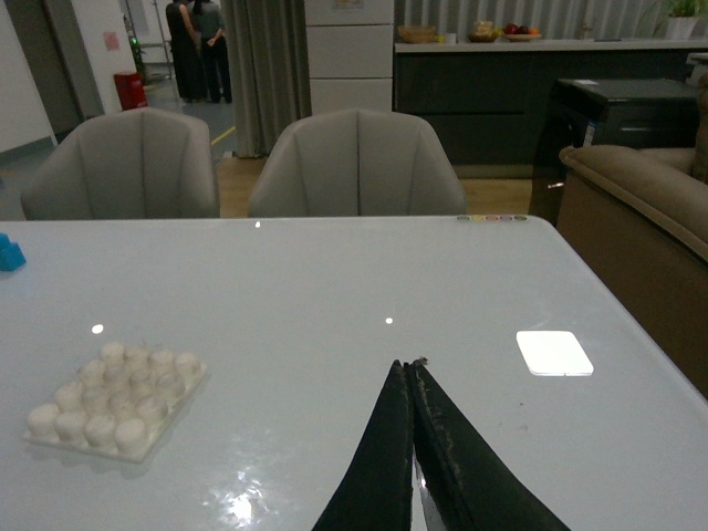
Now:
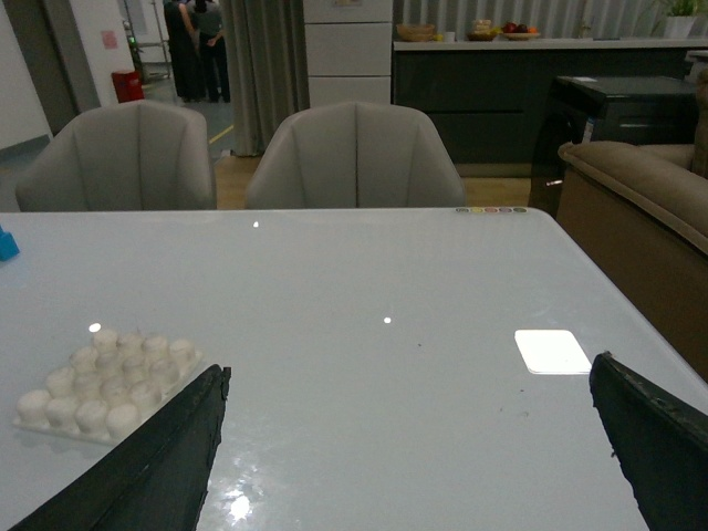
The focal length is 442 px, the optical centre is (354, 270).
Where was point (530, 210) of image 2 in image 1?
[530, 218]
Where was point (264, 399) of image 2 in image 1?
[269, 413]
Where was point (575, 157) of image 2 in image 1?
[576, 161]
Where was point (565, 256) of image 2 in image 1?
[565, 265]
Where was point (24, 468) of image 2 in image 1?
[35, 482]
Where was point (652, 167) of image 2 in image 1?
[652, 172]
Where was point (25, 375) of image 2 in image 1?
[34, 388]
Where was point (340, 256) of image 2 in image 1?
[342, 265]
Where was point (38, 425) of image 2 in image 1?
[47, 439]
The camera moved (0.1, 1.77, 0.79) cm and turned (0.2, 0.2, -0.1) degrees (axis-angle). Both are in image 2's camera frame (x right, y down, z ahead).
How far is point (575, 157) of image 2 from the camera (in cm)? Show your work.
Same point in image 1: (576, 161)
Lens distortion: small
Without the rotation = (576, 161) rotated by (-0.2, -0.2, 0.1) degrees = (574, 163)
Disparity in y = 163 - 157 = 6 px, too small to triangulate
Depth by eye ≈ 155.6 cm
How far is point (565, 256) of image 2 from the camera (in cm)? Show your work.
Same point in image 1: (565, 265)
Lens distortion: small
Without the rotation = (565, 265) rotated by (-0.2, -0.2, 0.1) degrees = (563, 267)
Disparity in y = 267 - 256 = 11 px
Pixels from centre = 267 - 270 = -3 px
Depth = (focal length · move down - pixels from centre · move ahead) / disparity = (442 · 1.77 - (-3) · 0.79) / 11 = (782.34 - (-2.37)) / 11 = 784.71 / 11 = 71.3 cm
